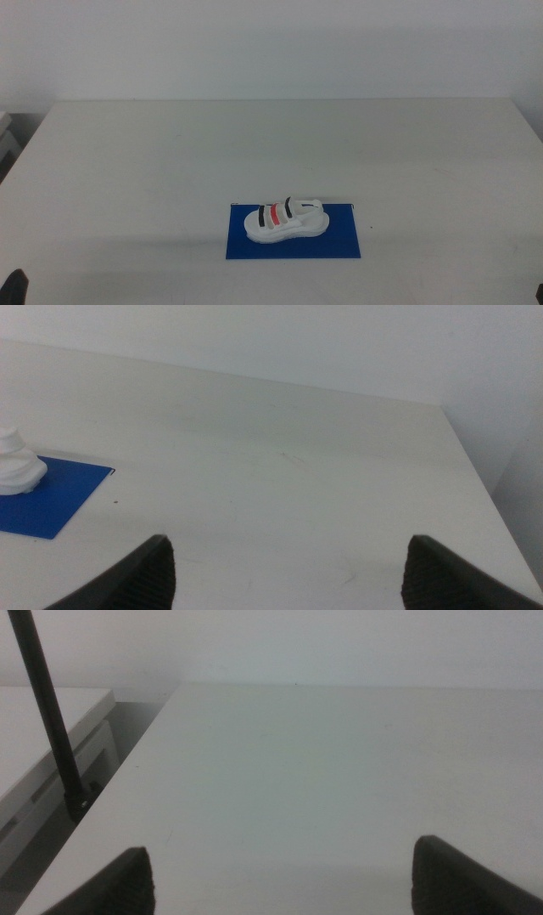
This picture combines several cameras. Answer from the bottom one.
### Along the direction of approach, how far does the black rod at pixel column 46, row 705 lie ahead of the tips? Use inches.
12.9 inches forward.

### Looking at the image, is the black rod at pixel column 46, row 705 situated on the gripper's left or right?
It's left for the black rod at pixel column 46, row 705.

